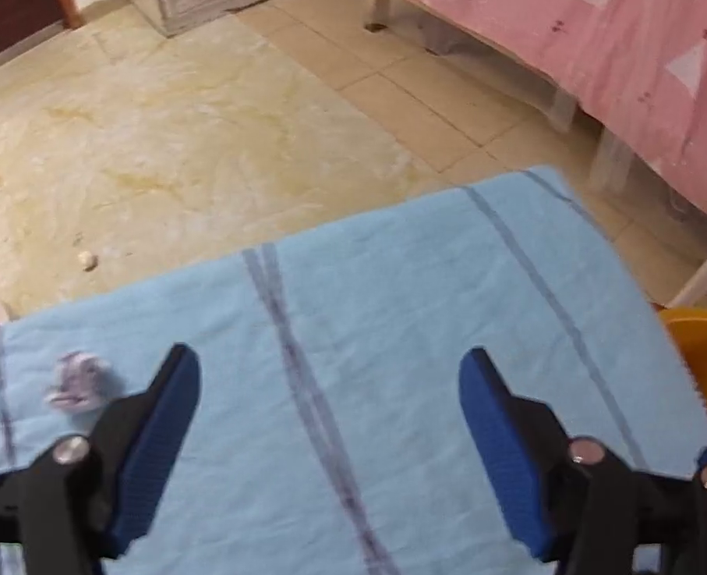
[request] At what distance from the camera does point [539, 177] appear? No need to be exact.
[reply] 1 ft
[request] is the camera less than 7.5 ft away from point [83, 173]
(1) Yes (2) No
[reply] (1)
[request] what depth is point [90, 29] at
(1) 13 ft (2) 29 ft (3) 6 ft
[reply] (3)
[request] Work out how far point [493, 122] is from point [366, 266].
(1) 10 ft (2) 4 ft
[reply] (2)
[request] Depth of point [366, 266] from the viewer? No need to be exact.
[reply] 1 ft
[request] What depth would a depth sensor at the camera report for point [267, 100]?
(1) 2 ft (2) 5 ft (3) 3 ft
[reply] (2)
